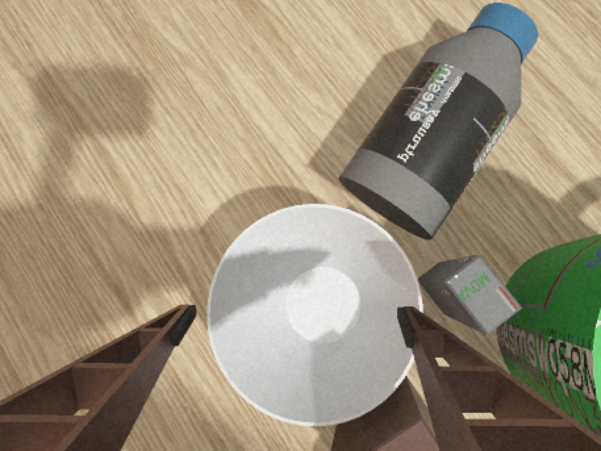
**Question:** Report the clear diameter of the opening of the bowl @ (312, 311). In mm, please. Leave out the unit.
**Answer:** 84

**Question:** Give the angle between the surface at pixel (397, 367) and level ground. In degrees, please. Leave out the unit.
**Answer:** 60

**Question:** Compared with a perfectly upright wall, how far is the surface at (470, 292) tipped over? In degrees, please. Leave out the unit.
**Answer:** 90

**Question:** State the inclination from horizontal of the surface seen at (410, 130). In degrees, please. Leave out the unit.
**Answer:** 18

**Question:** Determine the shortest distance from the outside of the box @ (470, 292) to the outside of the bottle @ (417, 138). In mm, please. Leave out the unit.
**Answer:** 12

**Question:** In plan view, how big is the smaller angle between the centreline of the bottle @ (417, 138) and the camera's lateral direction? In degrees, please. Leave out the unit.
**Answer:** 55

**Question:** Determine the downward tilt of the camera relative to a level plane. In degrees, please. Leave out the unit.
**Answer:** 79

